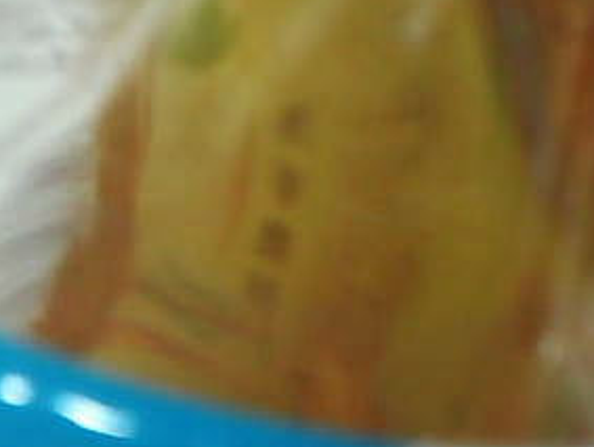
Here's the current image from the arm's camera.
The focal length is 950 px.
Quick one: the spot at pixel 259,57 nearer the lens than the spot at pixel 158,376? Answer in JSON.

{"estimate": false}

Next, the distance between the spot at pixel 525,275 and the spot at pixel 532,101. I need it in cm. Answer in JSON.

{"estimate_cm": 3.8}

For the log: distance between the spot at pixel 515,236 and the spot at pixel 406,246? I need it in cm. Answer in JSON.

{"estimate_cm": 2.2}

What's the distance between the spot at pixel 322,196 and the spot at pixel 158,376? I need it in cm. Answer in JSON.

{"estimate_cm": 5.2}

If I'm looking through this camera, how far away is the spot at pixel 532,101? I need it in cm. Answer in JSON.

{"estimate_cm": 20.6}

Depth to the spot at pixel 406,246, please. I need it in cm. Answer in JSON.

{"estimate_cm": 20.1}

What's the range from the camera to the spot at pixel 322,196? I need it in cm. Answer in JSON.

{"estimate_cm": 20.5}

